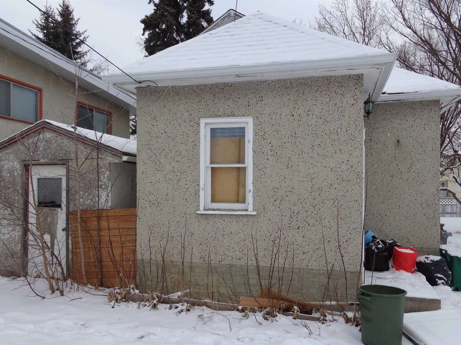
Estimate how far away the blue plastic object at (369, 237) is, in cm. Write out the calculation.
Edges: (371, 231), (364, 245)
Real size ≈ 30.5 cm
Apparent size = sqrt((371 - 364)^2 + (245 - 231)^2) = 16 px
Focal length ≈ 330 px
Distance from the camera = focal length * real size / apparent size = 330 * 30.5 / 16 = 629.1 cm
